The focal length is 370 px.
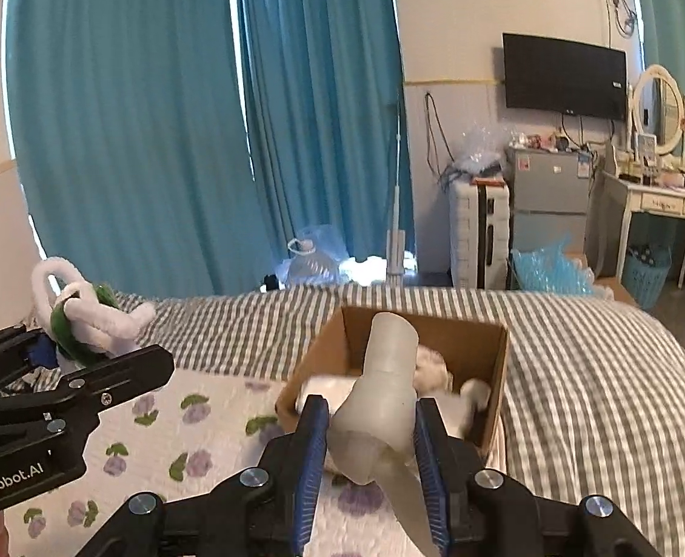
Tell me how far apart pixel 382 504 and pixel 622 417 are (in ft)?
1.04

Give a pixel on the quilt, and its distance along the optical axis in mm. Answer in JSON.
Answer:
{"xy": [226, 449], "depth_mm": 440}

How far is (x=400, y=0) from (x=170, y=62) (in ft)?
4.11

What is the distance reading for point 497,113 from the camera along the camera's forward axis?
5.803ft

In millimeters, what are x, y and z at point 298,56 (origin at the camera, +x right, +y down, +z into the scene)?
(-283, -1330, 1949)

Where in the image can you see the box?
[494,381]

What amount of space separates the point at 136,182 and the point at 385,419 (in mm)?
1533

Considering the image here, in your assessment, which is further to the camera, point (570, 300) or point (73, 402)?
point (570, 300)

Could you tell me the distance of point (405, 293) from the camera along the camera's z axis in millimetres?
702

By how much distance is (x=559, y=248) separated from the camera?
1.38 meters

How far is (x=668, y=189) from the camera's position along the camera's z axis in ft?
4.24

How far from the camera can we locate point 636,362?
0.42 m

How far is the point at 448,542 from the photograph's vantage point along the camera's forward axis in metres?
0.06

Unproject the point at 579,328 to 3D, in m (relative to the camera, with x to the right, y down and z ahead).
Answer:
(0.383, 0.075, 0.514)

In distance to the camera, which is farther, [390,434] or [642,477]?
[642,477]

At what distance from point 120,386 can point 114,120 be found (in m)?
1.45

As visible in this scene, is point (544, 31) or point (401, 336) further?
point (544, 31)

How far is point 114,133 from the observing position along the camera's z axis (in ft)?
3.81

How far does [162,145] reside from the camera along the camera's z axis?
1.43m
